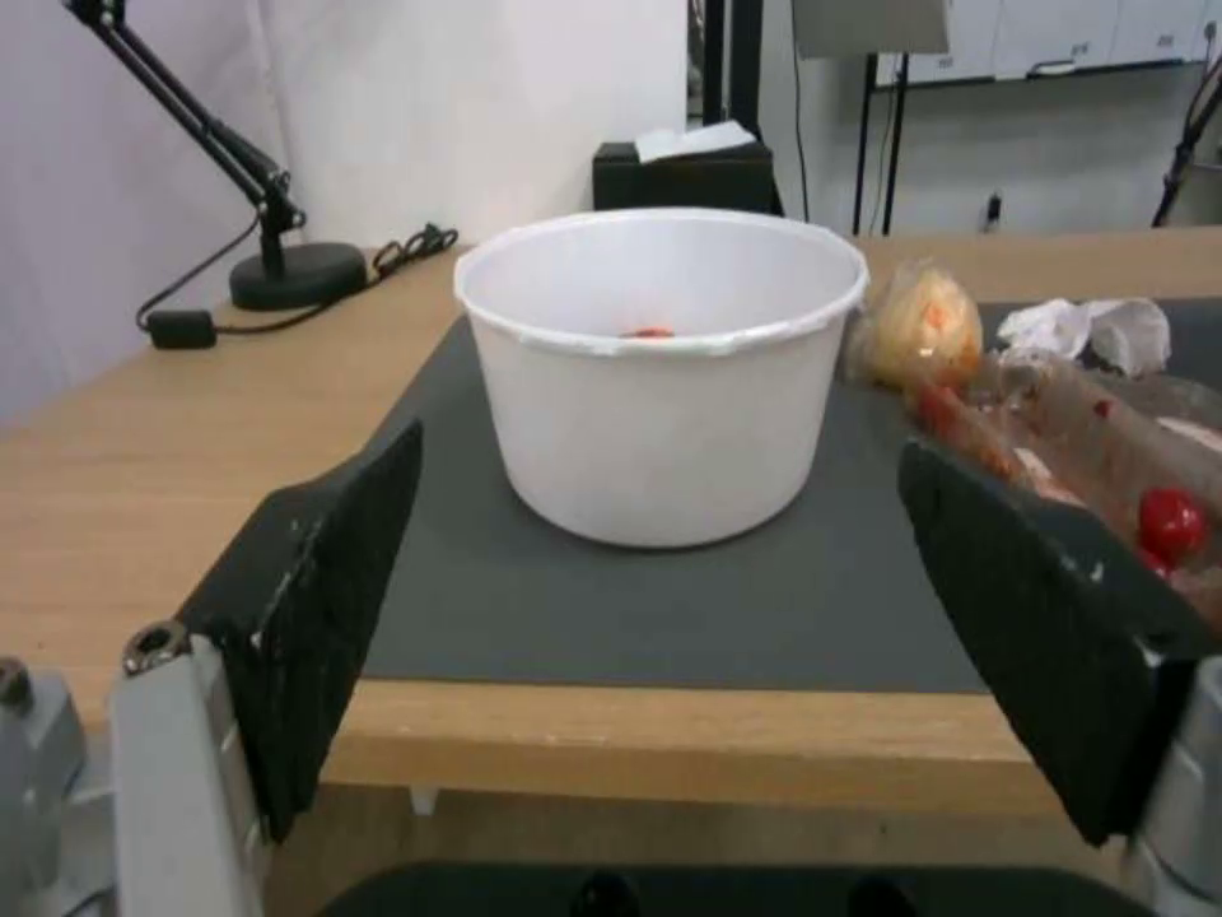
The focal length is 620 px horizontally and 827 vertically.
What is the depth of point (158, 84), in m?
0.617
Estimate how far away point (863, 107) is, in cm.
263.0
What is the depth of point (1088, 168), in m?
2.804
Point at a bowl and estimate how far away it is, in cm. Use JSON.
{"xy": [663, 383], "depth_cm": 25.9}
